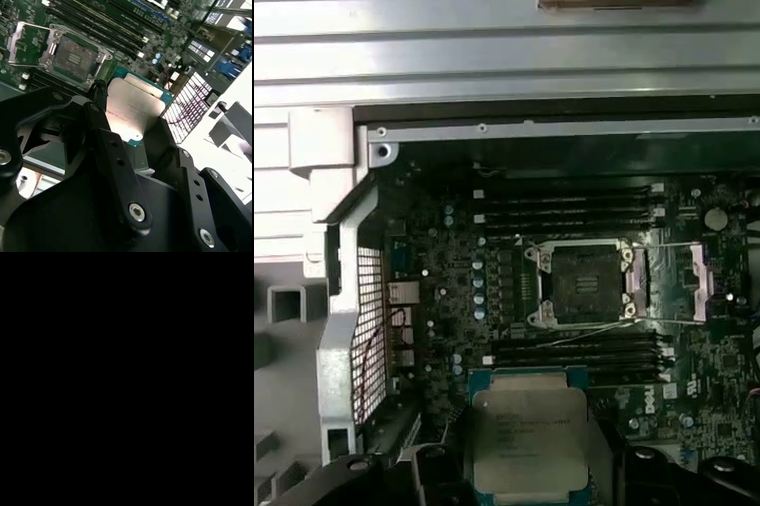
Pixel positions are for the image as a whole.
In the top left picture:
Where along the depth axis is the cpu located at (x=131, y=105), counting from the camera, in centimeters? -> 15.2 cm
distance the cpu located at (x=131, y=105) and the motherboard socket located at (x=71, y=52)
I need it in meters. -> 0.213 m
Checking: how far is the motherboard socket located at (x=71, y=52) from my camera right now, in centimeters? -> 31.7 cm
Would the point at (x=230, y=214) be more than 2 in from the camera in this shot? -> yes
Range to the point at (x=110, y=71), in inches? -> 13.2 in
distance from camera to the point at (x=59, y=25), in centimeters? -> 29.7 cm
